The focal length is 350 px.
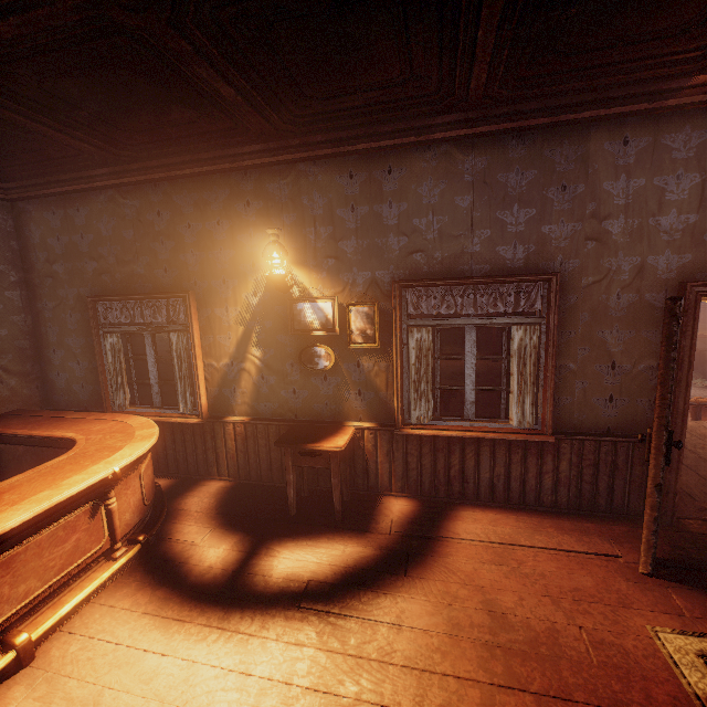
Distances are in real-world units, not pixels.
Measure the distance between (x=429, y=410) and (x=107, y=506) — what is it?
122 inches

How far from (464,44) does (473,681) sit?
13.3 ft

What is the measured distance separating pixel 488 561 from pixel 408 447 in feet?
4.28

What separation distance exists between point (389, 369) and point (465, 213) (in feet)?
5.79

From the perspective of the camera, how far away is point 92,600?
2.82 m

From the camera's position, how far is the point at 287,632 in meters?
2.49

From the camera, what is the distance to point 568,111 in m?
3.11

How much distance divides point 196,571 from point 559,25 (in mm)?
4871

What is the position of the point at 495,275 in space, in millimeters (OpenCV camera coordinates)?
(1383, -759, 3443)

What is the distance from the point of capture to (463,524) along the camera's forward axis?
3.55 meters

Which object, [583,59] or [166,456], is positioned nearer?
[583,59]

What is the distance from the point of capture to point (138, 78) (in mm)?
2592

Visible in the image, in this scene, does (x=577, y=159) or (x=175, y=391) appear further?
(x=175, y=391)

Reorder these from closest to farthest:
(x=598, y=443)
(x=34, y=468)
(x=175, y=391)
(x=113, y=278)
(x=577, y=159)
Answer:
(x=34, y=468) → (x=577, y=159) → (x=598, y=443) → (x=113, y=278) → (x=175, y=391)

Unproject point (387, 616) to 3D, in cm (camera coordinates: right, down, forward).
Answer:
(24, 191, 256)

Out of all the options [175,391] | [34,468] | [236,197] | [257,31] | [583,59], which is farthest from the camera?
[175,391]

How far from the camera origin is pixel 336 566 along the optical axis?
10.1 ft

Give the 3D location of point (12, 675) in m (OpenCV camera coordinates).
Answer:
(-2.19, 2.07, 2.27)

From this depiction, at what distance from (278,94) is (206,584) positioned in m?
4.07

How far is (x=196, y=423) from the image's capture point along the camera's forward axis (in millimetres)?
4594

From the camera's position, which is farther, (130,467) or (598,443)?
(598,443)

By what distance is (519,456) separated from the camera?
12.2 feet

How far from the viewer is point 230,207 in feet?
13.3
